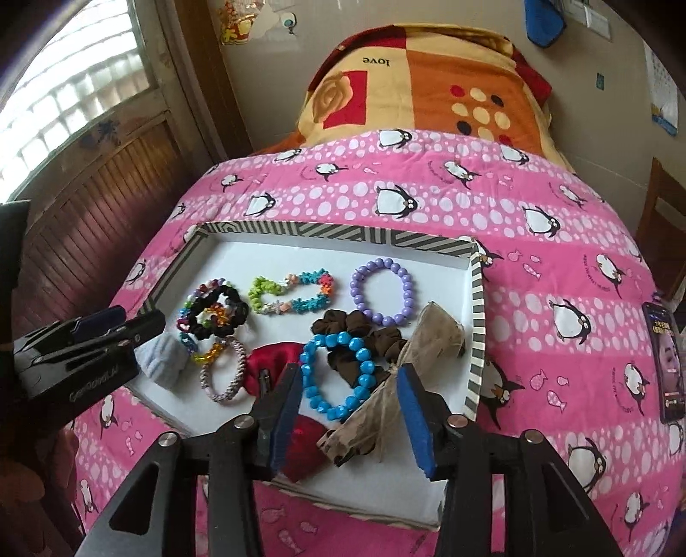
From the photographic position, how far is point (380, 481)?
15.0 cm

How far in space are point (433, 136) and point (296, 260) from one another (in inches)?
11.18

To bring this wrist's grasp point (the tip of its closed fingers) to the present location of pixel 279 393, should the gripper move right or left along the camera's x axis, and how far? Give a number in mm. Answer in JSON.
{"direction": "left", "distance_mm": 26}

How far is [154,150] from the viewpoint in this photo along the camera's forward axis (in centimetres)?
41.9

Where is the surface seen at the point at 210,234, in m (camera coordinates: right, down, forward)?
(-0.182, -0.094, 0.316)

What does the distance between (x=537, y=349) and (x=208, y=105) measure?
84.8 centimetres

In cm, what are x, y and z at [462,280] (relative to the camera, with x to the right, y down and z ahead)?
(11.2, -2.2, 23.4)

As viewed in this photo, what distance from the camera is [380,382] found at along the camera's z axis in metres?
0.171

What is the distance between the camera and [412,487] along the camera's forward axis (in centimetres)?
14.3

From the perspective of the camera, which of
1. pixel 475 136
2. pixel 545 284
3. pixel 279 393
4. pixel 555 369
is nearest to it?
pixel 279 393

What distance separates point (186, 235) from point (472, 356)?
0.401 m

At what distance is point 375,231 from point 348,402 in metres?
0.156

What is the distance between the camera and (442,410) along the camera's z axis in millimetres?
83

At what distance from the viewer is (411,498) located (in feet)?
0.456

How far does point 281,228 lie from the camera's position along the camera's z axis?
276 mm

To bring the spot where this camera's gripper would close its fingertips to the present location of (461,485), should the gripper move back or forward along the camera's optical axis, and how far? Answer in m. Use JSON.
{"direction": "back", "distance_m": 0.079}

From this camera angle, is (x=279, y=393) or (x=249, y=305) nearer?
(x=279, y=393)

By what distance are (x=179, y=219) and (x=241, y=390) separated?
33.3cm

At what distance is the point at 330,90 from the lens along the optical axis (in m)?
0.400

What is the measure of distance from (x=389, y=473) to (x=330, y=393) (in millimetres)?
75

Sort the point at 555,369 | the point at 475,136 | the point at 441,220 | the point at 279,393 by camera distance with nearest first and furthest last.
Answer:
the point at 279,393 → the point at 555,369 → the point at 441,220 → the point at 475,136

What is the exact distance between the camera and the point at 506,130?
324 millimetres

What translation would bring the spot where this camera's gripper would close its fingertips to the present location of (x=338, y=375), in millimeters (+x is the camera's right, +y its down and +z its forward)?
(-6, 19, 71)

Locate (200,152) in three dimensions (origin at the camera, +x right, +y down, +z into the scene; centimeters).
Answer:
(-39.6, -41.5, 55.6)

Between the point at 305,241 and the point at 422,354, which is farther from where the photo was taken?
the point at 305,241

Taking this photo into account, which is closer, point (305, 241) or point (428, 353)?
point (428, 353)

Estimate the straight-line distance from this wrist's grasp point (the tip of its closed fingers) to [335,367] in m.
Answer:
0.067
